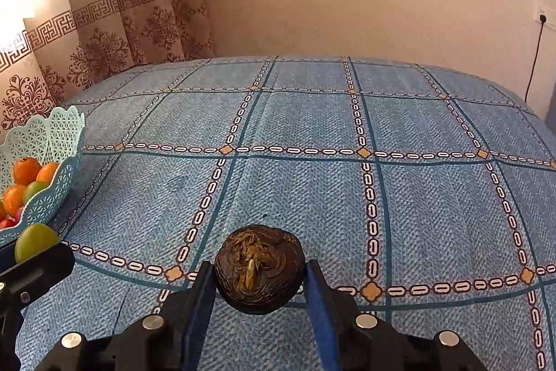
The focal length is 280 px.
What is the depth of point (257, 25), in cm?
100.2
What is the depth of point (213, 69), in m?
0.427
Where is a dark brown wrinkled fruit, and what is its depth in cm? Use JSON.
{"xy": [261, 261], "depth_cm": 10.9}
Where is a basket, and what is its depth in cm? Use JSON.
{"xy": [55, 137], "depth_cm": 28.1}
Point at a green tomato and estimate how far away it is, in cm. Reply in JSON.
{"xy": [37, 236], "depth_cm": 11.1}
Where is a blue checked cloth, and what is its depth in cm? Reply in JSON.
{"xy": [434, 199], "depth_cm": 19.6}
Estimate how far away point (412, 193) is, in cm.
20.3
